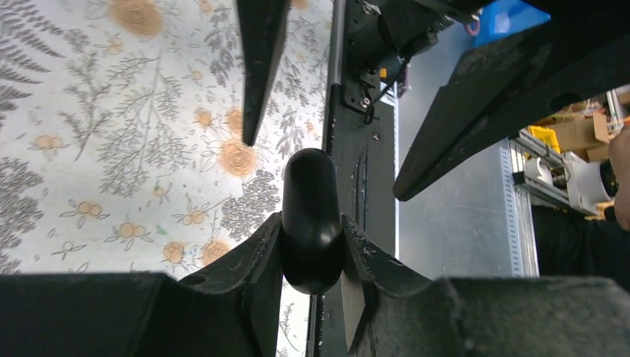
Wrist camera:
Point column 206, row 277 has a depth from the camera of 3 in.
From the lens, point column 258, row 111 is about 5 in away.
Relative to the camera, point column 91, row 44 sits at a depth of 11 in.
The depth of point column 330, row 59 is 18 in.
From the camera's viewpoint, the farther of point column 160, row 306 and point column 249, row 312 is point column 249, row 312.
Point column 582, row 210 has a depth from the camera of 33 in.
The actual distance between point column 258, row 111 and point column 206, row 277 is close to 3 in.
